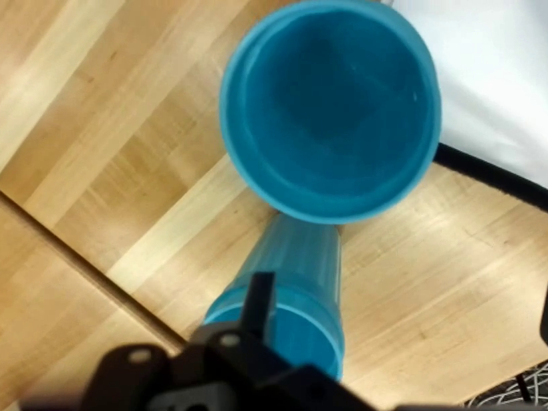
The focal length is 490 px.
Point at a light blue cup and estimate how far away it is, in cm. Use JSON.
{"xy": [317, 169], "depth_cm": 20.7}
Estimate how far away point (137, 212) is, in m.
0.36
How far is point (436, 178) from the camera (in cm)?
32.2
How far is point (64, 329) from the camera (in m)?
0.42
